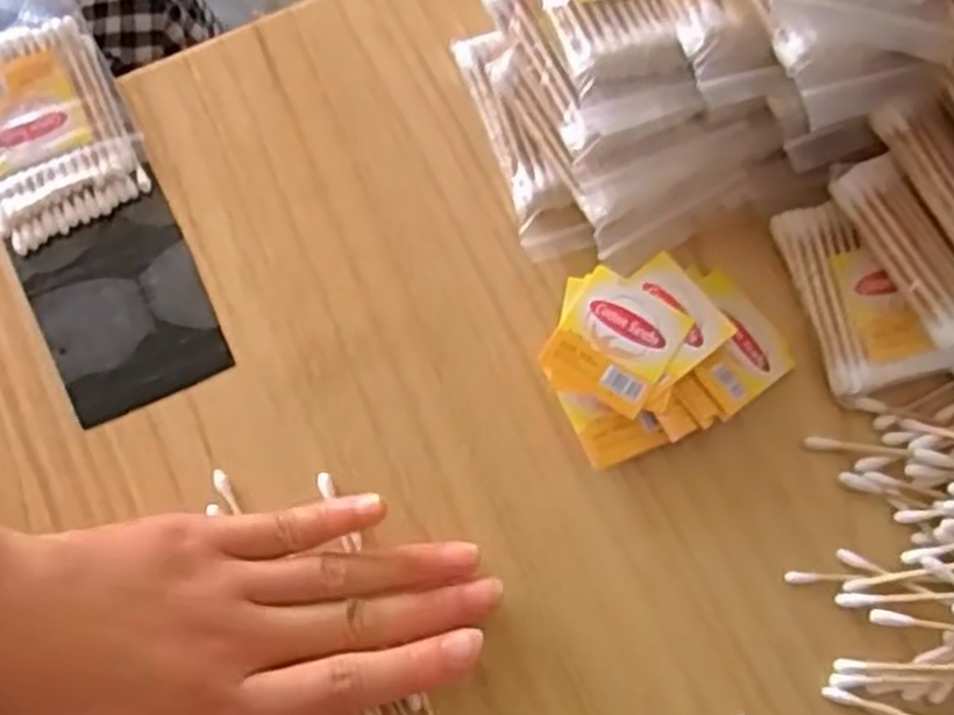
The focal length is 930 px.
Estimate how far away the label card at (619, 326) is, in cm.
32.4
